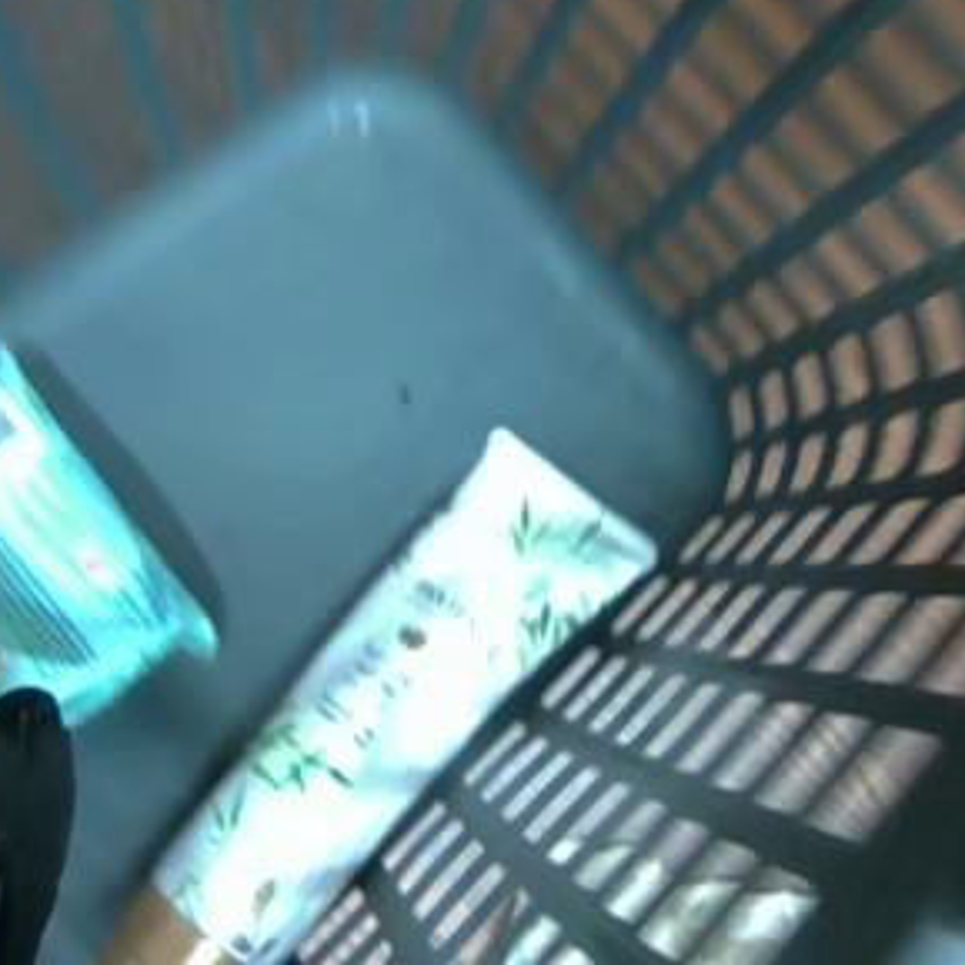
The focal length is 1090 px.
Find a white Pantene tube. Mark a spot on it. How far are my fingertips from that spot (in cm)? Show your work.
Where the fingertips would meet: pixel (535, 751), depth ≈ 9.5 cm
White Pantene tube: pixel (515, 565), depth ≈ 36.9 cm
Forward = object depth - fingertip depth = 36.9 - 9.5 = 27.4 cm
Right of the fingertips ≈ -0.9 cm
Down from the fingertips ≈ 3.4 cm
Total distance = √(forward² + right² + down²) = √(27.4² + (-0.9)² + 3.4²) = 27.6 cm
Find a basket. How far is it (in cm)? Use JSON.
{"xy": [729, 125], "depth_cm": 33.0}
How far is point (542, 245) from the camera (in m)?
0.431
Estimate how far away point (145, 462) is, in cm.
38.1
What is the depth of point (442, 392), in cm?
41.0
